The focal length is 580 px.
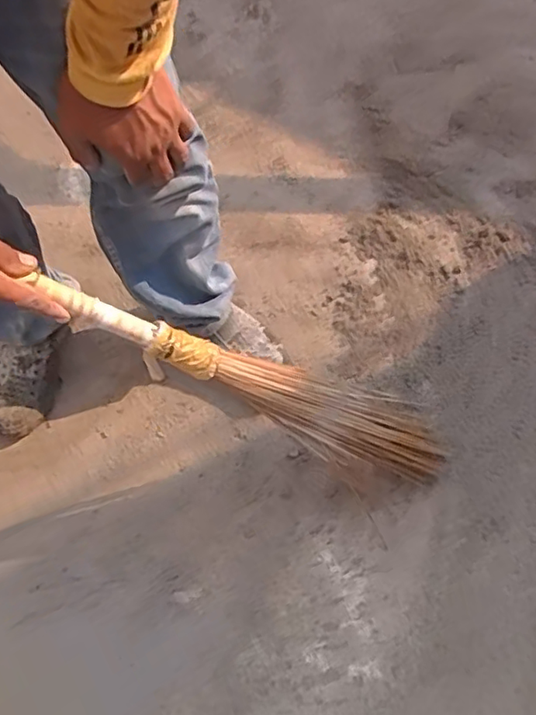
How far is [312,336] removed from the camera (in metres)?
0.999

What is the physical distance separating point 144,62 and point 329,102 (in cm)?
79.8

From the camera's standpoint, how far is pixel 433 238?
1.058 m

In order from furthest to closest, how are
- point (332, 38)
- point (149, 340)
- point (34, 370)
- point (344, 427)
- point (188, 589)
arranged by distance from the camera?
point (332, 38) > point (34, 370) > point (188, 589) > point (344, 427) > point (149, 340)

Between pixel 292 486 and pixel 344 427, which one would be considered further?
pixel 292 486

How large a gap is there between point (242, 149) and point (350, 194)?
9.23 inches

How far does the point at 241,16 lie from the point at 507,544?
1180mm

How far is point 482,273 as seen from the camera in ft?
3.389

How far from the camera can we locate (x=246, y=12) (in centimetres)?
128.5

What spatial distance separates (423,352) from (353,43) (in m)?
0.727

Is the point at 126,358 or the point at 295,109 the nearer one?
the point at 126,358

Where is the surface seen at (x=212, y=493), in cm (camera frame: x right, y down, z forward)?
(-8.8, 21.4, 91.0)

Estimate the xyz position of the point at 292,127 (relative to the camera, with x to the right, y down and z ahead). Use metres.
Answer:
(0.050, -0.465, 1.191)

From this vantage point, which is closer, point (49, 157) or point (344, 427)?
point (344, 427)

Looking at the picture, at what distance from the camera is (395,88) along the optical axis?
1.197 m

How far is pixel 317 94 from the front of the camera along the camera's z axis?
1.225 m

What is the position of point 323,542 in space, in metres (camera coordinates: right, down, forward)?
(0.084, 0.282, 0.870)

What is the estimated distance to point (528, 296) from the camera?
1.004 metres

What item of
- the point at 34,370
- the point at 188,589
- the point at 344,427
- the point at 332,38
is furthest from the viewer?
the point at 332,38

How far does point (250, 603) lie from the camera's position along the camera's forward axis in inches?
33.20

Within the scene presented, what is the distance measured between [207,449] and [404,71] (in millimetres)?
899

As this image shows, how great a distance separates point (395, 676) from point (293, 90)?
3.623ft

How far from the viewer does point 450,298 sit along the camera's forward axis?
1.019 m
